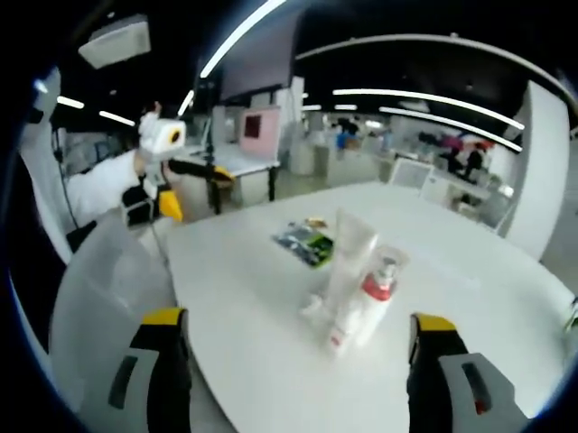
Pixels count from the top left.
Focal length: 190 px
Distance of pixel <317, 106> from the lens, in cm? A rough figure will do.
Approximately 410 cm.
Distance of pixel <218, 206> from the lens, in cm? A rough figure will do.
Approximately 180 cm.
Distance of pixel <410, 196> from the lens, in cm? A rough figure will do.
Approximately 95 cm.
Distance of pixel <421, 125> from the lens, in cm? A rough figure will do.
Approximately 288 cm.
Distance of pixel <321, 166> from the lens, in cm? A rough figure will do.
Approximately 368 cm.
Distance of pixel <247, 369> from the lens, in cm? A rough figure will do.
Approximately 21 cm.
